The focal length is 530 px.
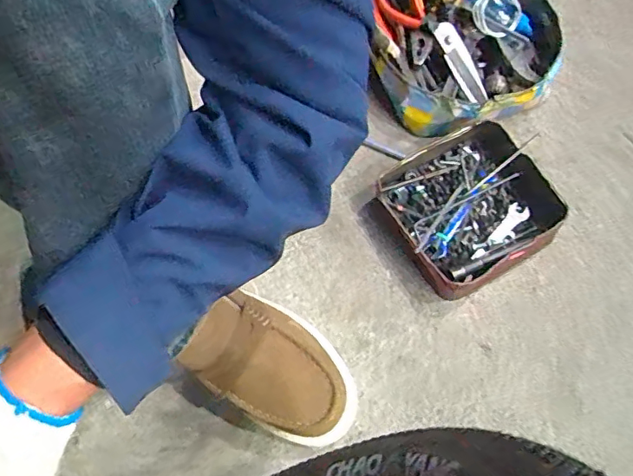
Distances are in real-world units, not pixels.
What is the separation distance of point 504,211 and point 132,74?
0.462m

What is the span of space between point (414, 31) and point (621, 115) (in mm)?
259

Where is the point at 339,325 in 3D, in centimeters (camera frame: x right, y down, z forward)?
(2.5, 9.4, 57.2)

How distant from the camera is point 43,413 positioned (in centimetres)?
25.4

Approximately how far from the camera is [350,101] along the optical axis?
29.7 cm

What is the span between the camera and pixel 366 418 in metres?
0.542

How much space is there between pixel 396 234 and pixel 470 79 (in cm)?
21.5

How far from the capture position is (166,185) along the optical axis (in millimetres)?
275

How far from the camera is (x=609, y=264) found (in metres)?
0.557

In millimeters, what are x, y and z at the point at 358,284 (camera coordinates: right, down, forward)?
(46, 51, 585)

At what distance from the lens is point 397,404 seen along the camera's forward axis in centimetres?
53.1

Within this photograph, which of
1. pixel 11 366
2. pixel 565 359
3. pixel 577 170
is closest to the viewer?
pixel 11 366

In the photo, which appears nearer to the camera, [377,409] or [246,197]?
[246,197]

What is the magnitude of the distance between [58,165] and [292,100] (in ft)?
0.396

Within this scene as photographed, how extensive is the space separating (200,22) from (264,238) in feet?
0.379

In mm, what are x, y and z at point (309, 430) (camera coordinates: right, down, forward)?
(-6, 175, 487)

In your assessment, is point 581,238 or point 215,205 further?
point 581,238

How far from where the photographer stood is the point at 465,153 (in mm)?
610

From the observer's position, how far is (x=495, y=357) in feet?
1.749

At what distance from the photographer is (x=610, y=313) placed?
0.540 metres

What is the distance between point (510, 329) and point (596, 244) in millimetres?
133

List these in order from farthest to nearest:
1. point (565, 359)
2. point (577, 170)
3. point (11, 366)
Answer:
point (577, 170)
point (565, 359)
point (11, 366)

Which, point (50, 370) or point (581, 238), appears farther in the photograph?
point (581, 238)
